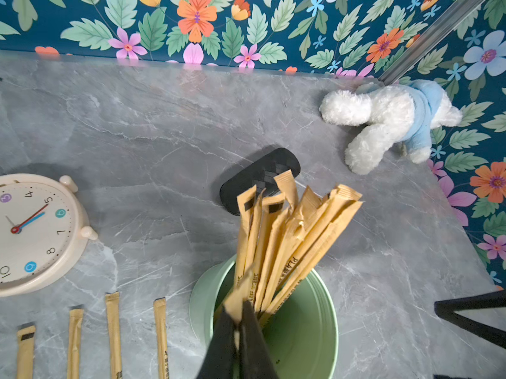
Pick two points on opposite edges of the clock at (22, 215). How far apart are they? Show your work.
True span ≈ 12.6 cm
Opposite edges: (22, 173), (22, 293)
Apparent span = 293 - 173 = 120 px
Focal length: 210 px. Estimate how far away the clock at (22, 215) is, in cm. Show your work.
Depth = focal length × true span / apparent span = 210 × 12.6 / 120 = 22.1 cm
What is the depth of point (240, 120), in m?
0.420
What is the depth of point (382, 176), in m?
0.484
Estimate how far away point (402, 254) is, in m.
0.417
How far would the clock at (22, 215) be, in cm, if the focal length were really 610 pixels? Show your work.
Depth = focal length × true span / apparent span = 610 × 12.6 / 120 = 64.0 cm
